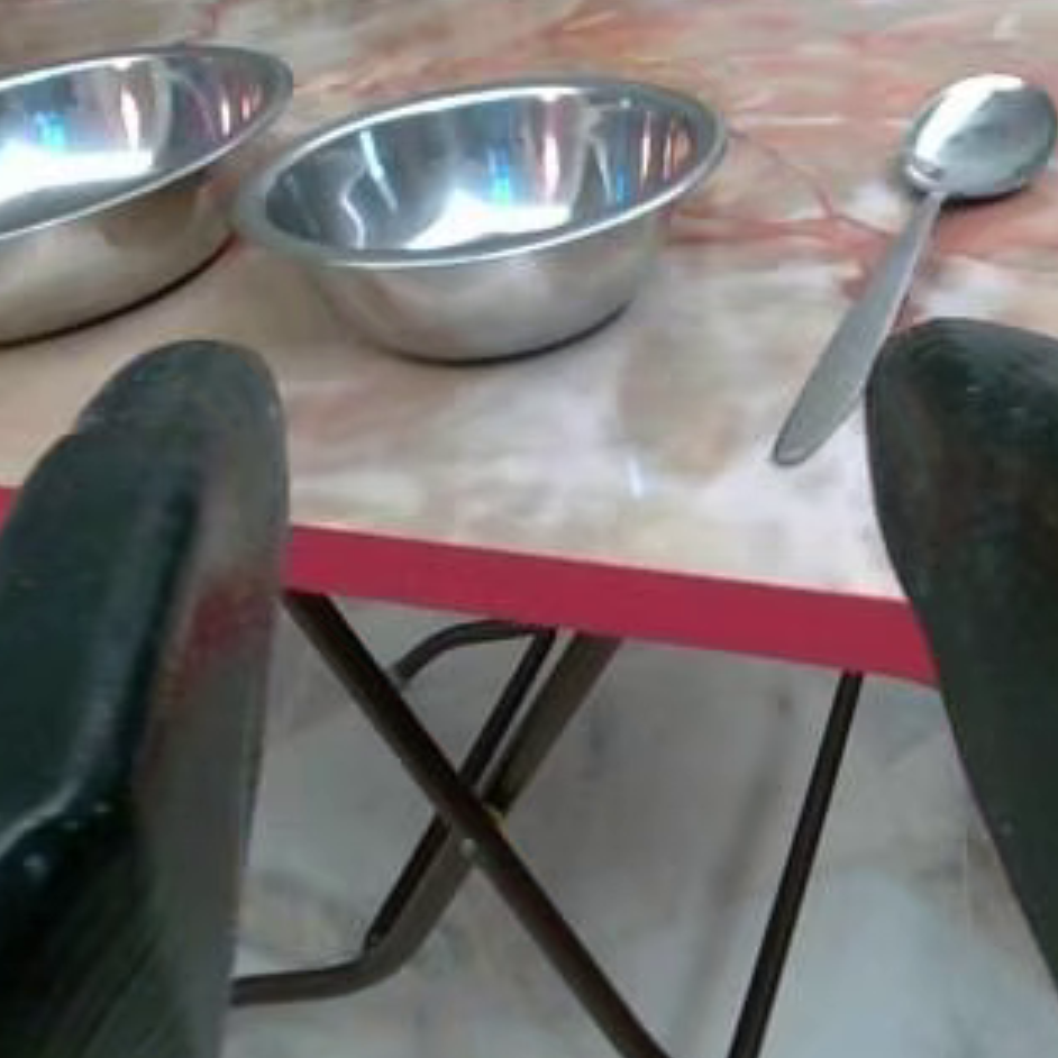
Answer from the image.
### Determine whether the bowl near (503, 251) is narrower than 74mm.
no

